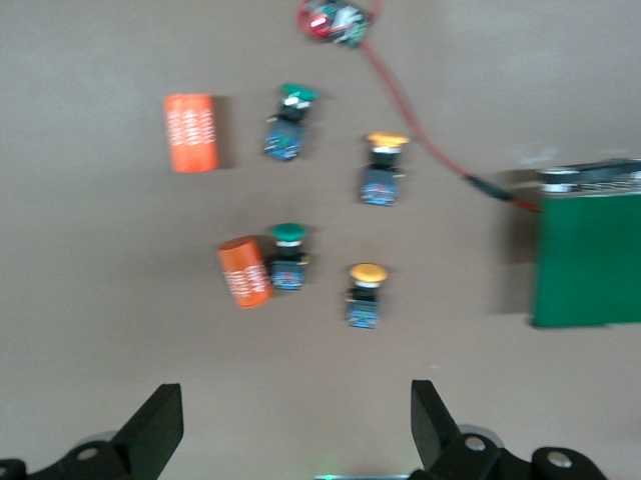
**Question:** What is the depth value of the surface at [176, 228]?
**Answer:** 19.5 inches

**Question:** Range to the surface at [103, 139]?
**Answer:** 18.2 inches

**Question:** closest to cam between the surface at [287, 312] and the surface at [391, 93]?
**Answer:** the surface at [391, 93]

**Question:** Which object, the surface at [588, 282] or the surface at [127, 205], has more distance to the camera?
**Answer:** the surface at [127, 205]

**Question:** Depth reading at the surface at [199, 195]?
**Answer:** 18.9 inches

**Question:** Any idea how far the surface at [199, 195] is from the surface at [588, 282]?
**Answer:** 17.8 inches

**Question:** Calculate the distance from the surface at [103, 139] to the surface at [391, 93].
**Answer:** 13.5 inches

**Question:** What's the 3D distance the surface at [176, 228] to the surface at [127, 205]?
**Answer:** 2.6 inches

